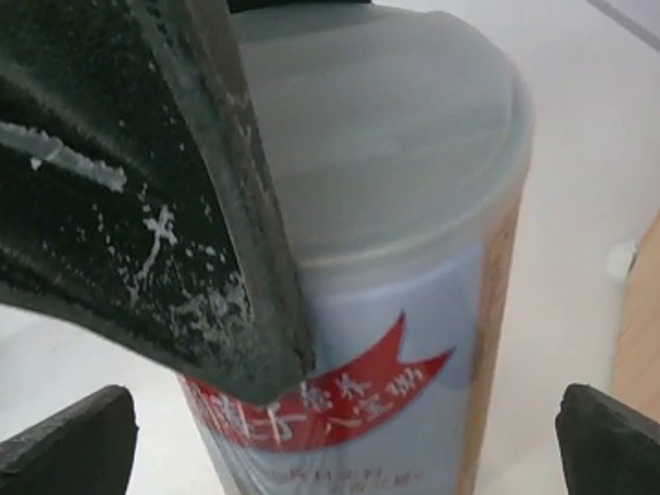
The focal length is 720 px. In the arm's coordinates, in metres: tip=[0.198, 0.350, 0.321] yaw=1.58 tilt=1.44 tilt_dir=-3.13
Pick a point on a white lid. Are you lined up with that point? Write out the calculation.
White lid: at (394, 118)
Where the gripper would land if lowered vertically: (344, 402)
Gap right in the image ≈ 0.008 m
Gap up in the image ≈ 0.015 m
Image right, in the arm's axes = (cos(yaw), sin(yaw)) = (cos(1.58), sin(1.58)) = (-0.009, 1.000)
Image up, in the arm's axes = (-sin(yaw), cos(yaw)) = (-1.000, -0.009)
Move = gap right · image right + gap up · image up = 0.008 · (-0.009, 1.000) + 0.015 · (-1.000, -0.009) = (-0.015, 0.008) m
Target = tip + move = (0.198, 0.350) + (-0.015, 0.008) = (0.183, 0.358) m
Length of the move = √((-0.015)² + 0.008²) = 0.017 m
Lined up (within 0.02 m)? 0.017 < 0.02, so yes
